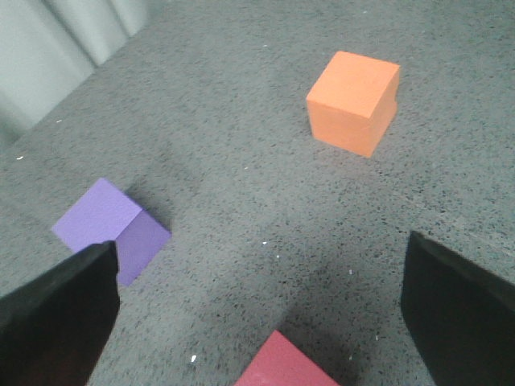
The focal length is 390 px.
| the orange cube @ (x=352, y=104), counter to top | 6.3 cm |
